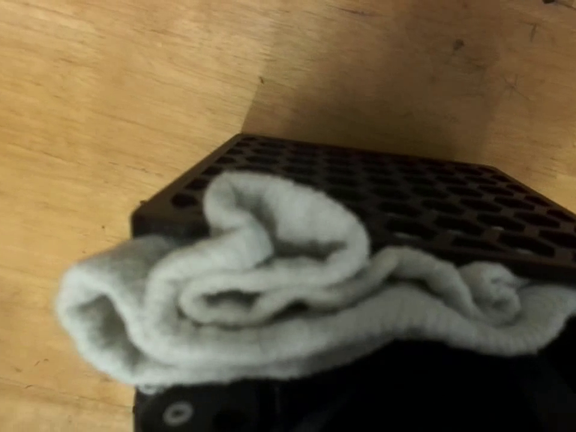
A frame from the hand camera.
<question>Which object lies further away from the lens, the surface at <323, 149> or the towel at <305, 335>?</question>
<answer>surface at <323, 149></answer>
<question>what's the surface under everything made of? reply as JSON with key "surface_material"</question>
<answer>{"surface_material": "wood"}</answer>
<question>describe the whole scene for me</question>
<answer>A crumpled, off-white cloth is bunched up in front of a black object with a honeycomb pattern of holes. They're on a light brown wooden surface with a few dark marks. The bottom of the view is mostly dark, and the image is a bit blurry.</answer>
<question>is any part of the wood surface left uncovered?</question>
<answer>Yes, some bare wood shows.</answer>
